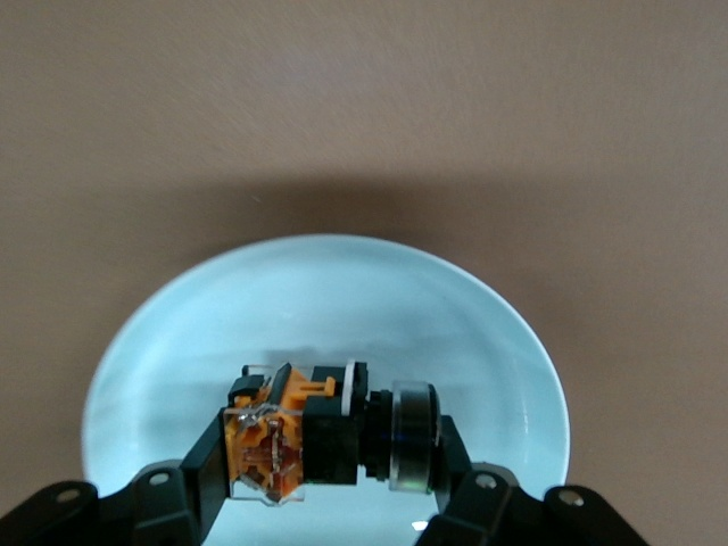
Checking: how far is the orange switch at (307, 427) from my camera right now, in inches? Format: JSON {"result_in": 5.2}
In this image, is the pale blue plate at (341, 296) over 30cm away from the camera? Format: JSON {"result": false}
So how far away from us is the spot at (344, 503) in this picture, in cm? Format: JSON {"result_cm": 19.3}
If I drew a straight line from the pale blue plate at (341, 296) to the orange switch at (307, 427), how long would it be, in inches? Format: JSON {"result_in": 2.0}
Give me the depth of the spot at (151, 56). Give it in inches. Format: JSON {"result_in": 5.8}
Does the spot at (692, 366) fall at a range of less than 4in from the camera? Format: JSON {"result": false}
